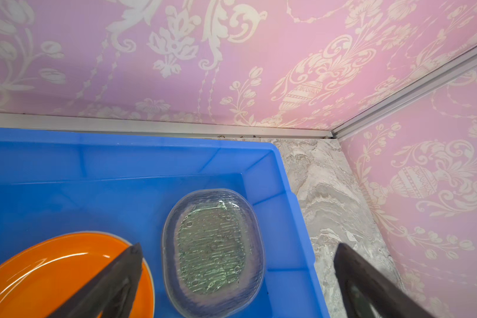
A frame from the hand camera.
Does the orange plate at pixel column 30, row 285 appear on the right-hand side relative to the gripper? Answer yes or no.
No

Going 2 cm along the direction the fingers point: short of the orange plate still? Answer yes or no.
Yes

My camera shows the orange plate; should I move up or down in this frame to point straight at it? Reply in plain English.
It's down.

